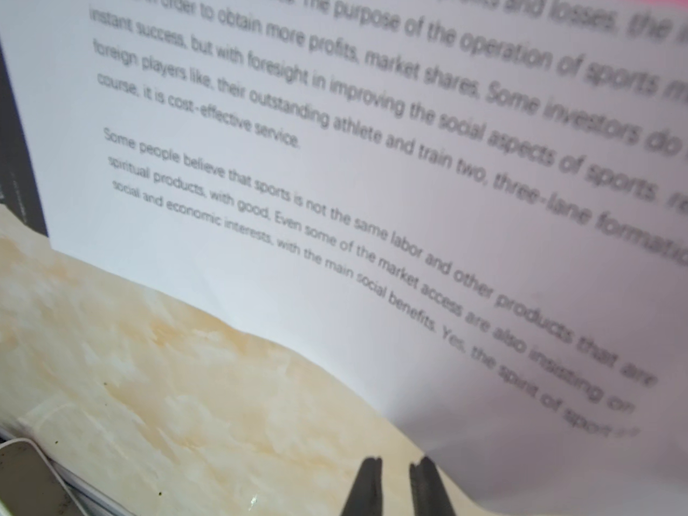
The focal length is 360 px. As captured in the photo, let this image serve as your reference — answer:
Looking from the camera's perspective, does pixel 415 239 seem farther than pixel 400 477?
No

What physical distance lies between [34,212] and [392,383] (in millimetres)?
142

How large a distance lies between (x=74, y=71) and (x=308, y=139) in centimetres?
7.0

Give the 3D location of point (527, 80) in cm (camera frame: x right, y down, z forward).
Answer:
(3.2, -2.8, 5.9)

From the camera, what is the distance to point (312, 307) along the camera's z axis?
10.2 centimetres

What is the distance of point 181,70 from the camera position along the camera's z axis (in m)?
0.091

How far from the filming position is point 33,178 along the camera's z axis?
0.139 meters

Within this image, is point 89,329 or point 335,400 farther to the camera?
point 89,329

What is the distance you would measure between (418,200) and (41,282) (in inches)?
6.98

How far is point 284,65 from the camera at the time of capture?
0.079 m

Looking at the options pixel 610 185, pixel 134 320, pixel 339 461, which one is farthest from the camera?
pixel 134 320

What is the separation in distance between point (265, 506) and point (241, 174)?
144 mm

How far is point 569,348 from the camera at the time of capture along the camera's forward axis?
0.071 metres

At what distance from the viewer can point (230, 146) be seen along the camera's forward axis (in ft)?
0.305

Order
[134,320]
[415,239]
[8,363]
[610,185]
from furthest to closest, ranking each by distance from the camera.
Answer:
[8,363] > [134,320] > [415,239] > [610,185]

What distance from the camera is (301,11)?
0.241ft

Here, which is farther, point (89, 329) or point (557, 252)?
point (89, 329)

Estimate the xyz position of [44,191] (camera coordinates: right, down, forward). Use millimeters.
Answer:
(-98, -20, 139)

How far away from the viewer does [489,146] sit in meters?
0.065

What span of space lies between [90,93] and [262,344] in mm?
80

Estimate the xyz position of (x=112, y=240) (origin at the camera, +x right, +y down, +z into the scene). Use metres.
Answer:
(-0.073, -0.005, 0.131)

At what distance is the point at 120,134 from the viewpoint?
10.8 centimetres

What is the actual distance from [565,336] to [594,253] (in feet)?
0.059
